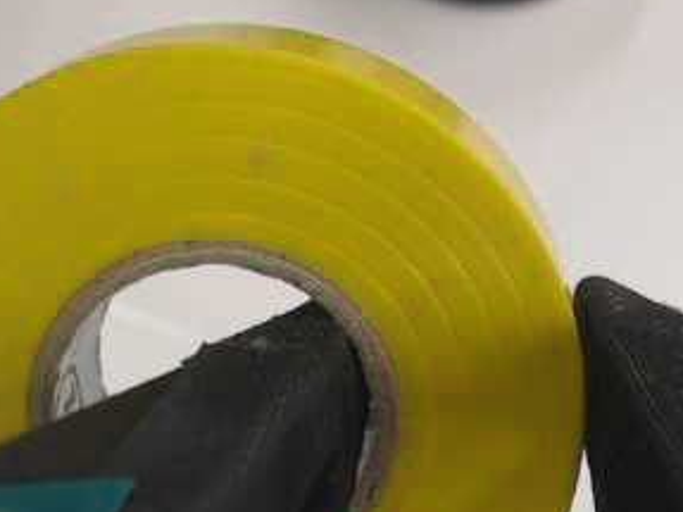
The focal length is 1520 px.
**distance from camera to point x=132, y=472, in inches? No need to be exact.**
4 in

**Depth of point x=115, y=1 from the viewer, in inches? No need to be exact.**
12 in

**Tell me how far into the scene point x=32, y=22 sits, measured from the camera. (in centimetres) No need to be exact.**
29 cm

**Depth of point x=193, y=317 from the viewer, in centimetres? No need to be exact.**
29 cm

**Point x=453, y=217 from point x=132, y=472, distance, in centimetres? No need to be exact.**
5 cm

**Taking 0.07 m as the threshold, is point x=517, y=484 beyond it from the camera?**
Yes

